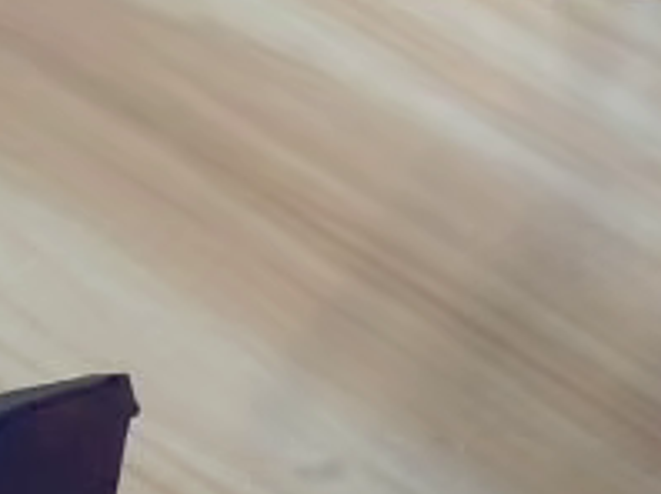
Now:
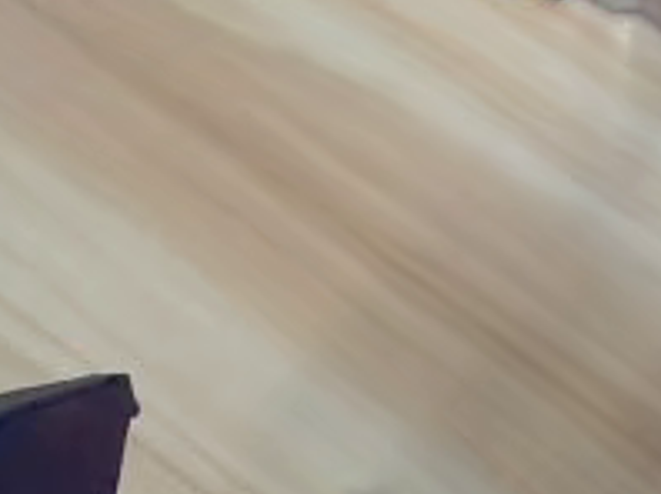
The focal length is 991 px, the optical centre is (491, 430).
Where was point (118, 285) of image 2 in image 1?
[48, 277]
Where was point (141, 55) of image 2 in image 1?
[52, 36]
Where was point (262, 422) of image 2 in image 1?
[205, 405]
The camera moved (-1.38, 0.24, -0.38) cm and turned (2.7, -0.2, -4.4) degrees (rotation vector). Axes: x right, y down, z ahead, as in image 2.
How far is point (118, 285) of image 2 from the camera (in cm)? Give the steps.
In image 1: (48, 277)
Lens distortion: small
Without the rotation = (48, 277) rotated by (-2.7, 0.2, 4.4) degrees = (66, 292)
Disparity in x = 66 - 118 = -52 px
Pixels from centre = 66 - 491 = -425 px
Depth = (focal length × move right - pixels from centre × move ahead) / disparity = (991 × (-1.38) - (-425) × (-0.38)) / (-52) = (-1367.58 - 161.5) / (-52) = -1529.08 / (-52) = 29.4 cm
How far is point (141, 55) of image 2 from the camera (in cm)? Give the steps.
In image 1: (52, 36)
Lens distortion: small
Without the rotation = (52, 36) rotated by (-2.7, 0.2, 4.4) degrees = (93, 58)
Disparity in x = 93 - 141 = -48 px
Pixels from centre = 93 - 491 = -398 px
Depth = (focal length × move right - pixels from centre × move ahead) / disparity = (991 × (-1.38) - (-398) × (-0.38)) / (-48) = (-1367.58 - 151.24) / (-48) = -1518.82 / (-48) = 31.6 cm
